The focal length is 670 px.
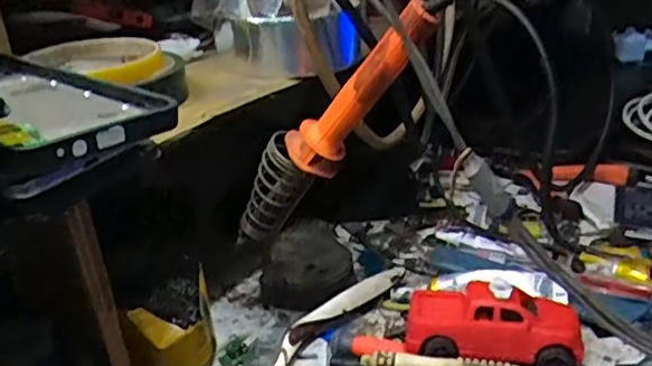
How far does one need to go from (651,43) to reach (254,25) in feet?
1.78

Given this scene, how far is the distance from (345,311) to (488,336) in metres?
0.10

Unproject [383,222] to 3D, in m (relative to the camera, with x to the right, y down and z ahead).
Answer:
(0.046, 0.032, 0.547)

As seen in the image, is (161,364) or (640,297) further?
(640,297)

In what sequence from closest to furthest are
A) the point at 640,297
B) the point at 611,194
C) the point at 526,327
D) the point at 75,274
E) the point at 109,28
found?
the point at 75,274
the point at 526,327
the point at 640,297
the point at 109,28
the point at 611,194

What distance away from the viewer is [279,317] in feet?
1.38

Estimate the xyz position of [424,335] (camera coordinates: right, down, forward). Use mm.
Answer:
(54, 84, 368)

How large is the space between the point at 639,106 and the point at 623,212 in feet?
0.60

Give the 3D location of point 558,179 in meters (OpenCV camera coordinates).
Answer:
(0.207, -0.003, 0.601)

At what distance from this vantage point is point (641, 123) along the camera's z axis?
0.64 metres

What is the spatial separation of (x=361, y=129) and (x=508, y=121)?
6.24 inches

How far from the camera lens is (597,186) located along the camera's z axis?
0.58 meters

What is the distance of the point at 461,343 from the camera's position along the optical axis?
0.36 m

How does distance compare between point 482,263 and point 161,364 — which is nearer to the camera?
point 161,364

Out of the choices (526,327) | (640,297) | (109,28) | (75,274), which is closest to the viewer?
(75,274)

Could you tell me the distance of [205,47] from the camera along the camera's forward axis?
1.629 ft

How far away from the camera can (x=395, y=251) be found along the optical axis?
0.51 m

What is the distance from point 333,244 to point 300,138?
0.392ft

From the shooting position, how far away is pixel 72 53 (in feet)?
1.41

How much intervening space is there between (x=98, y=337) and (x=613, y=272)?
1.035ft

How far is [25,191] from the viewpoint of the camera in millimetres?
254

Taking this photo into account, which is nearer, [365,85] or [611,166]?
[365,85]

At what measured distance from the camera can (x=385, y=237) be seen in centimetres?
52.8
